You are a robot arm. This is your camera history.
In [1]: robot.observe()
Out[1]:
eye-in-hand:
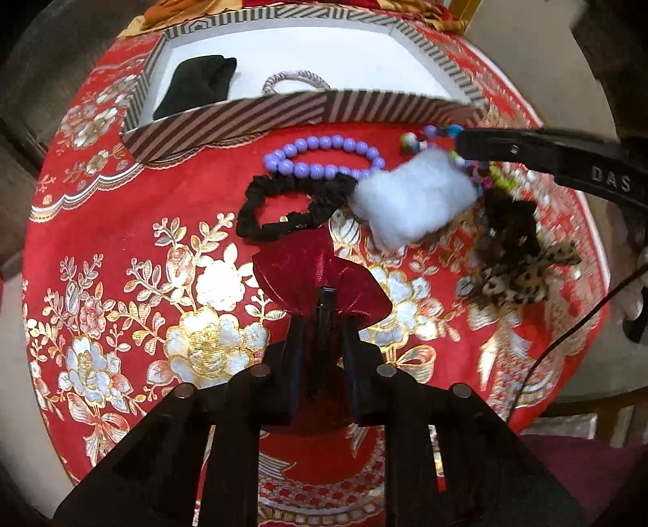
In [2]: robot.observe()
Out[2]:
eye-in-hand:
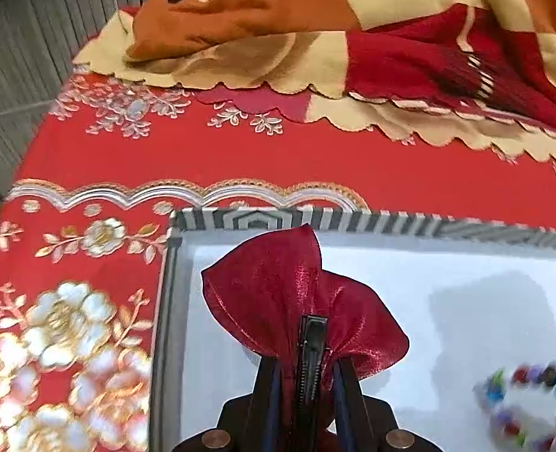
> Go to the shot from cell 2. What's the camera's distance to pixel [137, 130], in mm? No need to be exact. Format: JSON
{"answer_mm": 273}
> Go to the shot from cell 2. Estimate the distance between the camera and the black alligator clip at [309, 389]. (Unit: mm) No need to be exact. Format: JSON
{"answer_mm": 103}
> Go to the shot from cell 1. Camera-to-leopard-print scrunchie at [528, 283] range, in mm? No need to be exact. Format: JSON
{"answer_mm": 122}
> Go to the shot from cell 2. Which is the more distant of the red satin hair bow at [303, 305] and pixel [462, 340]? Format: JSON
{"answer": "pixel [462, 340]"}
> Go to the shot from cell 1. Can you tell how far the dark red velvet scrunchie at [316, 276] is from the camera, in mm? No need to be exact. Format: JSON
{"answer_mm": 127}
